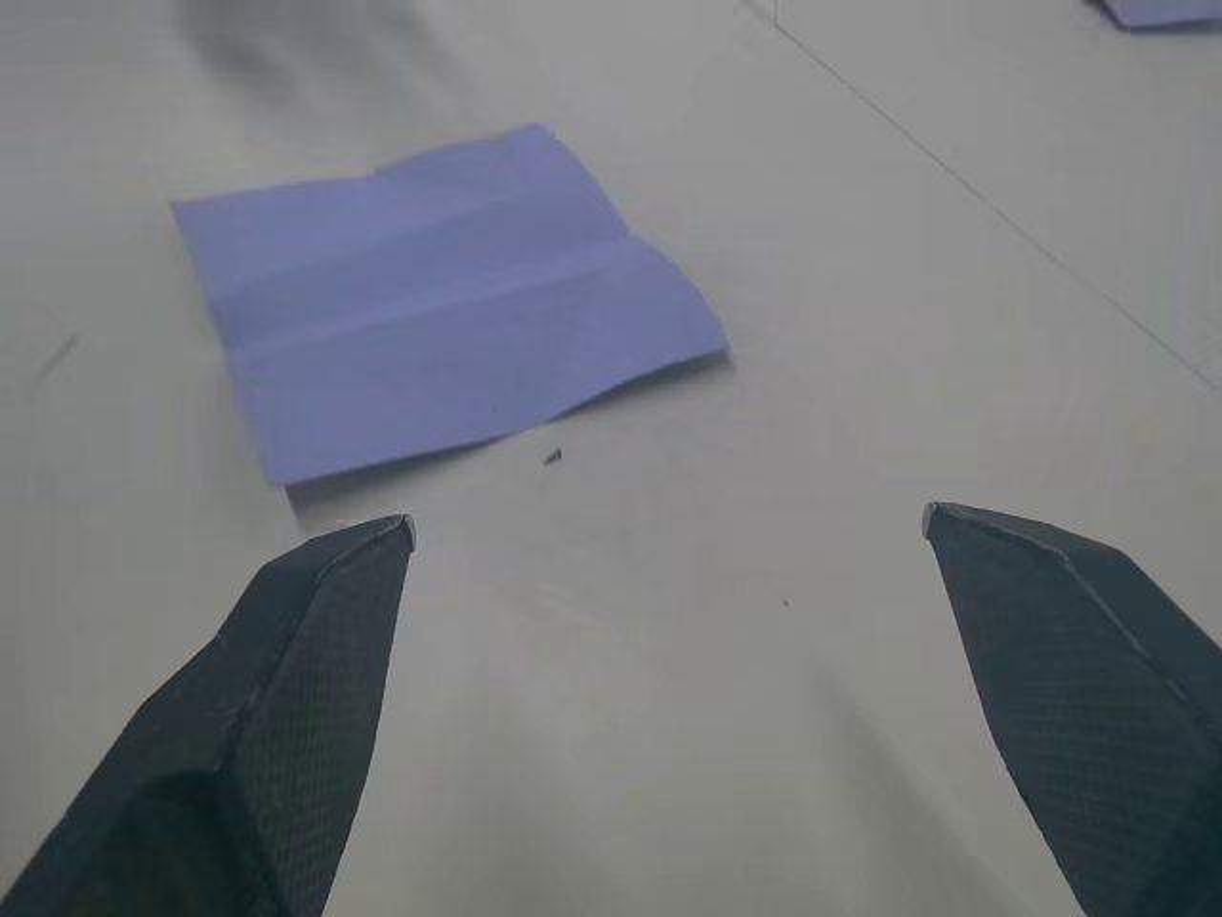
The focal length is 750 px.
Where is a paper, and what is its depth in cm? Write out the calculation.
Pixel: (434, 304)
Edges: (226, 346), (654, 251)
Size in the image = √((654 - 226)² + (346 - 251)²) = 438 px
Actual size ≈ 14.2 cm
Depth = focal length · actual size / size in the image = 750 · 14.2 / 438 = 24.3 cm
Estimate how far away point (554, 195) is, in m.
0.271
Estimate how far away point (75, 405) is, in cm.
21.5
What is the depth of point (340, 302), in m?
0.236
